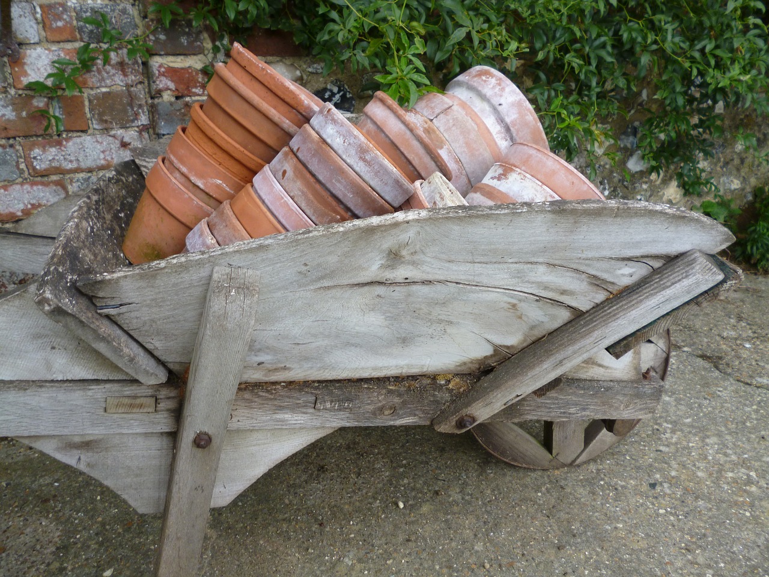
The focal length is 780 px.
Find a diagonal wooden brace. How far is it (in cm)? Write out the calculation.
Location: (582, 338)
Edges: (434, 425), (711, 259)
Size in the image = sqrt((711 - 434)^2 + (425 - 259)^2) = 323 px
Physical size ≈ 41.5 cm
Distance from the camera = focal length * physical size / size in the image = 780 * 41.5 / 323 = 100.2 cm
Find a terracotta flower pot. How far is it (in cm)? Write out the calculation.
Location: (161, 217)
Edges: (140, 263), (178, 181)
Size in the image = sqrt((178 - 140)^2 + (263 - 181)^2) = 90 px
Physical size ≈ 12.6 cm
Distance from the camera = focal length * physical size / size in the image = 780 * 12.6 / 90 = 109.2 cm
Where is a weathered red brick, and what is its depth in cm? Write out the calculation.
Location: (89, 79)
Edges: (11, 64), (140, 71)
Size in the image = sqrt((140 - 11)^2 + (71 - 64)^2) = 129 px
Physical size ≈ 23.7 cm
Distance from the camera = focal length * physical size / size in the image = 780 * 23.7 / 129 = 143.3 cm
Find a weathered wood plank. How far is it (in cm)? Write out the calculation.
Location: (408, 283)
Edges: (104, 312), (731, 238)
Size in the image = sqrt((731 - 104)^2 + (312 - 238)^2) = 631 px
Physical size ≈ 76.0 cm
Distance from the camera = focal length * physical size / size in the image = 780 * 76.0 / 631 = 93.9 cm
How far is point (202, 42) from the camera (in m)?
1.53
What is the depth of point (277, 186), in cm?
99.4
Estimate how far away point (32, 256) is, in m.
1.30
